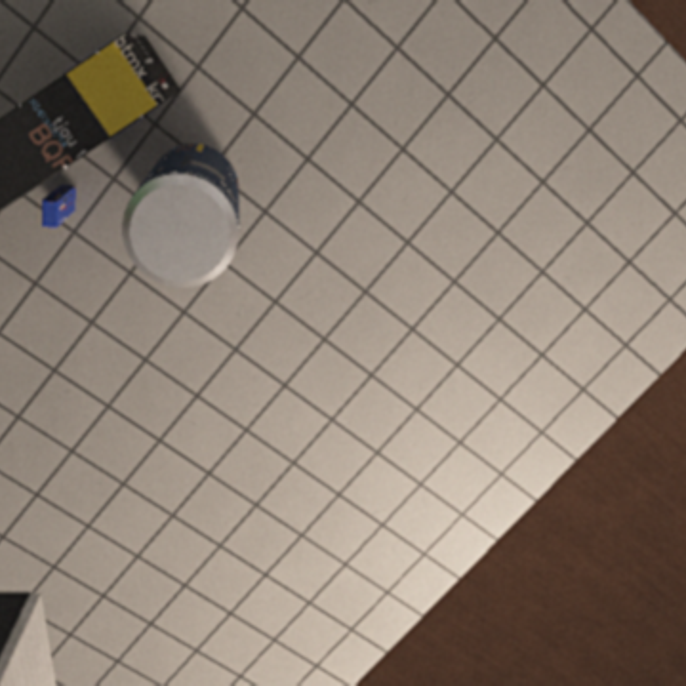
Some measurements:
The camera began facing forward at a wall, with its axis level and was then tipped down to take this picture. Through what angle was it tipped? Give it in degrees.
69°

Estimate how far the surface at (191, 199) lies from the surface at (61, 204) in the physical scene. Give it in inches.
4.8 inches

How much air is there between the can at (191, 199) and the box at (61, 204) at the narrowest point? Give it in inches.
1.7 inches

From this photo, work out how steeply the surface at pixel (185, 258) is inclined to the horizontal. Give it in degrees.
0°

